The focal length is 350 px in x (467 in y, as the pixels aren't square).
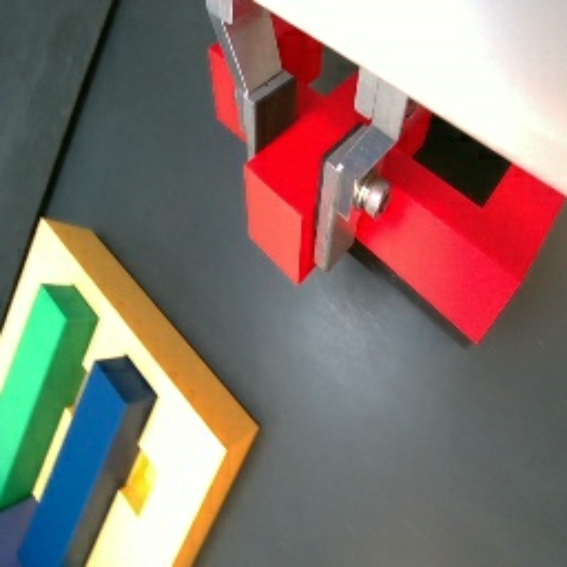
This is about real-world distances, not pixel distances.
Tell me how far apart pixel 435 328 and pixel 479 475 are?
2.88 inches

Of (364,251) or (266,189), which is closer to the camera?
(266,189)

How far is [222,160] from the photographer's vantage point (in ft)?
0.984

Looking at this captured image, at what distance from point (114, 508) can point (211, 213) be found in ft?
0.626

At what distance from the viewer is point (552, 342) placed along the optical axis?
20.6 centimetres

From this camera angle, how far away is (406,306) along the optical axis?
238 millimetres

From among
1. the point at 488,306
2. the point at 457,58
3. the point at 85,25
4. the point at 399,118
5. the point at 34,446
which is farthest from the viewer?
the point at 85,25

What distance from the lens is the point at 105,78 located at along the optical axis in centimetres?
35.9

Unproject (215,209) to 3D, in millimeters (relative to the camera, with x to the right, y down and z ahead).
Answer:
(-53, -50, 300)

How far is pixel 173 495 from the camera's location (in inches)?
9.45

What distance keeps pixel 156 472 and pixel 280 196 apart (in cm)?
22.5

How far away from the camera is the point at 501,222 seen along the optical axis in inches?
5.16

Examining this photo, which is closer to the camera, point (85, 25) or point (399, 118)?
point (399, 118)

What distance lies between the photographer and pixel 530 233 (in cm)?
12.9

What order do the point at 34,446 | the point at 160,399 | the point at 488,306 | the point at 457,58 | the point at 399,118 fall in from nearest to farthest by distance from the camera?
the point at 457,58
the point at 399,118
the point at 488,306
the point at 160,399
the point at 34,446

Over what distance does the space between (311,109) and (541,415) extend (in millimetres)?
192

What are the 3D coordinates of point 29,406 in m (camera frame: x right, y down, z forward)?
(-0.187, 0.069, 0.261)

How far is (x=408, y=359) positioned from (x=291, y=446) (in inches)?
3.95

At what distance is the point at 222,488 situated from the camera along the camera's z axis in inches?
10.29

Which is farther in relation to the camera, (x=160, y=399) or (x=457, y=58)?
(x=160, y=399)

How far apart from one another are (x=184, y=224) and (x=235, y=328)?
0.286 ft

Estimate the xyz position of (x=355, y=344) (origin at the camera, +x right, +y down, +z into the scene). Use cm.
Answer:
(5.7, 3.2, 25.0)

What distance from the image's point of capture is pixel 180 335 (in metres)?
0.304
